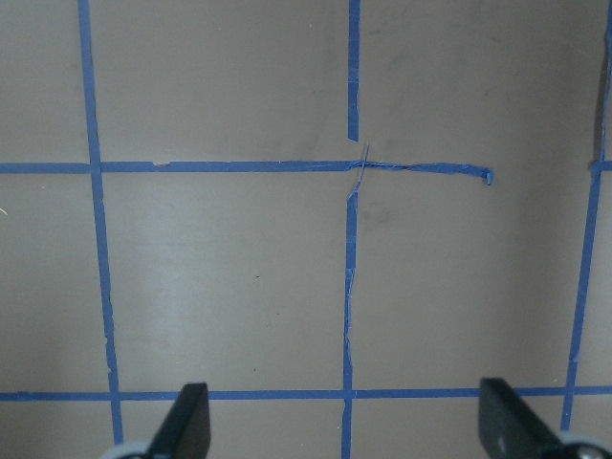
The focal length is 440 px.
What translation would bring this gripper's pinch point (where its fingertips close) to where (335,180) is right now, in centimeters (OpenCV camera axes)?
(1.5, -10.7, 26.5)

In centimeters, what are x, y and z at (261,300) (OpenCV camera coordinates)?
(-4.6, 7.0, 44.7)

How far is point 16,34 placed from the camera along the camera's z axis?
1.304 ft

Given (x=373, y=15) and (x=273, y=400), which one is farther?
(x=273, y=400)

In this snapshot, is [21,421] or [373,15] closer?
[373,15]

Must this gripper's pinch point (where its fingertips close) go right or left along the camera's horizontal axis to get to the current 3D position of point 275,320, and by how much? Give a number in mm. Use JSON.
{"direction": "left", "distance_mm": 44}

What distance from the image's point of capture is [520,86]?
413mm

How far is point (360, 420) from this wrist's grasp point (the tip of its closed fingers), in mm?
347

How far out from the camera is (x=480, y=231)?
0.44 m

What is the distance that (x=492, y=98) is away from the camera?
0.41m

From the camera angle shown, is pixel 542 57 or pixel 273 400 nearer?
pixel 542 57

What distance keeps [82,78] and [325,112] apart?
0.23m

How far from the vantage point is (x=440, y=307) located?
45.1 cm

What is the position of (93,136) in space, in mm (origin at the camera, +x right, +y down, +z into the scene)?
(-200, -89, 414)

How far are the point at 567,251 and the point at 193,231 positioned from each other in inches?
14.62

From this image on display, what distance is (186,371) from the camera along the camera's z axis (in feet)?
1.51

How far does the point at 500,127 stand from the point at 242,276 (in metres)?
0.29

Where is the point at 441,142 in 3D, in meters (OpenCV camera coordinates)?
(0.127, -0.084, 0.421)

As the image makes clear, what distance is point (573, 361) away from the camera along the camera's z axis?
465 millimetres

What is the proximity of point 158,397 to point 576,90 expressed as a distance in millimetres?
512

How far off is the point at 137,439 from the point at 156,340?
0.381ft

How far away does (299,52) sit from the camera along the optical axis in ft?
1.33

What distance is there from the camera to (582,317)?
0.46m

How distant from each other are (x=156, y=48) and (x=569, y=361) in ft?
1.69

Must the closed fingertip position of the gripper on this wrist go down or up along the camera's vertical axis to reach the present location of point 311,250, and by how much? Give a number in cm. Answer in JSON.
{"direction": "up", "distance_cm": 3.9}
